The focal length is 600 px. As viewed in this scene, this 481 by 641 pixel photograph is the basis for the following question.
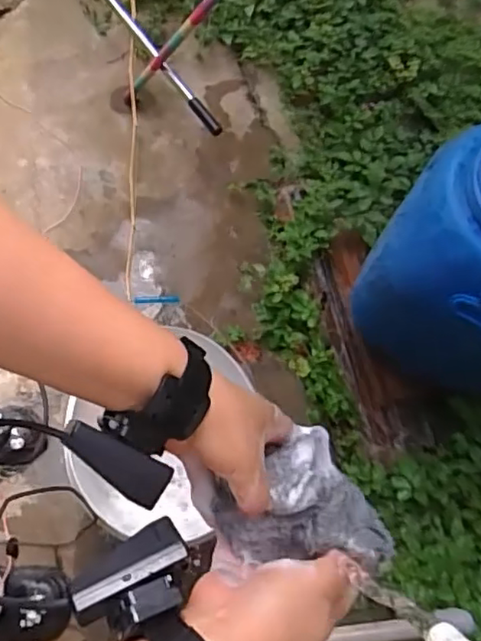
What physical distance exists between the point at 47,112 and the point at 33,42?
0.882ft

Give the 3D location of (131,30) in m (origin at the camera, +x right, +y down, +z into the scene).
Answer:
(-0.307, -0.816, 1.588)

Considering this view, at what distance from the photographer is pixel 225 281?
4.826ft

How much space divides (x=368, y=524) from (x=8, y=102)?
149.7 centimetres

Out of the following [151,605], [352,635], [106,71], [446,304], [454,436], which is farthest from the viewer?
[106,71]

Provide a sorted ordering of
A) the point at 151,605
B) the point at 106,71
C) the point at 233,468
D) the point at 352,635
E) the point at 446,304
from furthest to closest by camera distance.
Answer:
the point at 106,71 > the point at 446,304 > the point at 352,635 > the point at 233,468 > the point at 151,605

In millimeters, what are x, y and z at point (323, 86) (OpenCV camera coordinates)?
(214, -634, 1607)

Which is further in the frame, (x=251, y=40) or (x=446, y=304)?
(x=251, y=40)

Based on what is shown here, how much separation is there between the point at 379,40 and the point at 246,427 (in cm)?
150.5

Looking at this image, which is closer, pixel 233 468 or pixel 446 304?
pixel 233 468

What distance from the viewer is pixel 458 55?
1.590 meters

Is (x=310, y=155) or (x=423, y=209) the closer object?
(x=423, y=209)

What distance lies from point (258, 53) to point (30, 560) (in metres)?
1.380

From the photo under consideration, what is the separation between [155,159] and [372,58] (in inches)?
24.84

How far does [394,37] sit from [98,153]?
0.851 meters

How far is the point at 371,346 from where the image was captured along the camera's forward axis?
128.5cm

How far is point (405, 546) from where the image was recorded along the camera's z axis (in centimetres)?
122.8

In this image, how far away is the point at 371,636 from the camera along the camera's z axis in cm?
91.8

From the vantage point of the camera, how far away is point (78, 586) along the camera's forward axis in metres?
0.335

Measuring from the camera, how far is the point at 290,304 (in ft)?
4.513

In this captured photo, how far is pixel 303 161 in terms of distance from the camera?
157.5 centimetres

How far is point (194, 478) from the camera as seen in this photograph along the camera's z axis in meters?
0.444

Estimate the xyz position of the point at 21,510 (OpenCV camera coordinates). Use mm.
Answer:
(-443, 374, 1203)
